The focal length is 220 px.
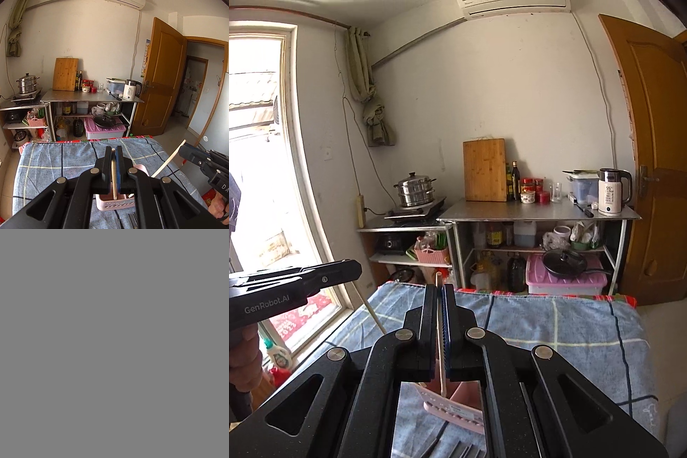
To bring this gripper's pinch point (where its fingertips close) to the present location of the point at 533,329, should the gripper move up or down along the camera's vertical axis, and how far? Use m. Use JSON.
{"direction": "down", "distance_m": 0.182}

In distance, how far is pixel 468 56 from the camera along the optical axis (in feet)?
4.034

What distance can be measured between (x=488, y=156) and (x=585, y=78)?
96.9 cm

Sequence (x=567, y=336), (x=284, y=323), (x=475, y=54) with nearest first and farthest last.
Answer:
1. (x=567, y=336)
2. (x=475, y=54)
3. (x=284, y=323)

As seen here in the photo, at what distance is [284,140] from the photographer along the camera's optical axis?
97.0 centimetres

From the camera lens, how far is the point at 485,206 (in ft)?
4.586

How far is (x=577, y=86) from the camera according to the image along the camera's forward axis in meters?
1.077

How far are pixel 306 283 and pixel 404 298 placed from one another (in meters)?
0.527

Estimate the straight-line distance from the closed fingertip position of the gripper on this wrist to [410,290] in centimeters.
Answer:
54.7

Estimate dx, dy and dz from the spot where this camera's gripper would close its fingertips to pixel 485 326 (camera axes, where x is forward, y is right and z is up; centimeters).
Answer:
(34.0, 7.9, -18.5)

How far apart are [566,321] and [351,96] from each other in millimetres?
1826

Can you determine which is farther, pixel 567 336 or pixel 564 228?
pixel 564 228

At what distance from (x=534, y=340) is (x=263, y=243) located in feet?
13.282

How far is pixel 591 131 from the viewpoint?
1.171 m

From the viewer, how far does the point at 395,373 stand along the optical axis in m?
0.061

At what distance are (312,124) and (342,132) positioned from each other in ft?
0.832

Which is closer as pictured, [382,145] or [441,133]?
[441,133]

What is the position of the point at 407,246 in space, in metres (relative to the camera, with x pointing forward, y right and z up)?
(1.518, -0.360, -0.127)

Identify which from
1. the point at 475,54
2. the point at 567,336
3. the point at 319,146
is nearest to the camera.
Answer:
the point at 567,336

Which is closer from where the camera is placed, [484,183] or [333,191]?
[333,191]

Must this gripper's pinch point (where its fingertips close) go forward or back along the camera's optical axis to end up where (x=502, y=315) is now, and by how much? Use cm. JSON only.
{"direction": "forward", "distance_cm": 36.2}

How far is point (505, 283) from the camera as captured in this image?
165.7cm

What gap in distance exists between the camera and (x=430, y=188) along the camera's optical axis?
144.5cm

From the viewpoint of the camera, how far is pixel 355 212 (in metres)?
1.423

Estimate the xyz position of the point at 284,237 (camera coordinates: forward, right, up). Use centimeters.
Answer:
(298.8, -309.3, -12.1)

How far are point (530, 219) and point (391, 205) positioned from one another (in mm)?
1177

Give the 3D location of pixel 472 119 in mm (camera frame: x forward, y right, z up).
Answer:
(1421, 117, 782)
